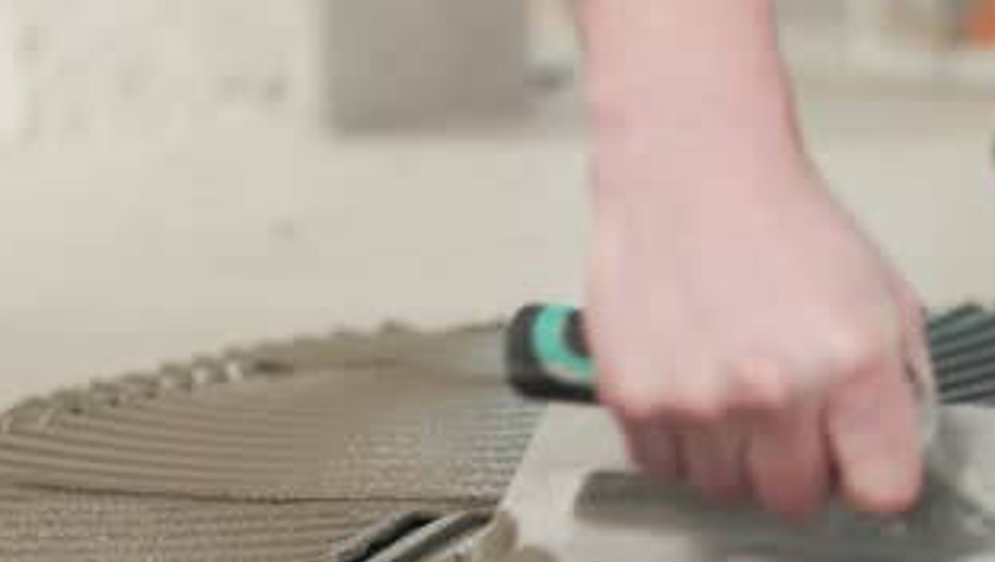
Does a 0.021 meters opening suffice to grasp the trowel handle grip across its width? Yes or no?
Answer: No
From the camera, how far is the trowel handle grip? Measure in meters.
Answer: Roughly 1.33 meters.
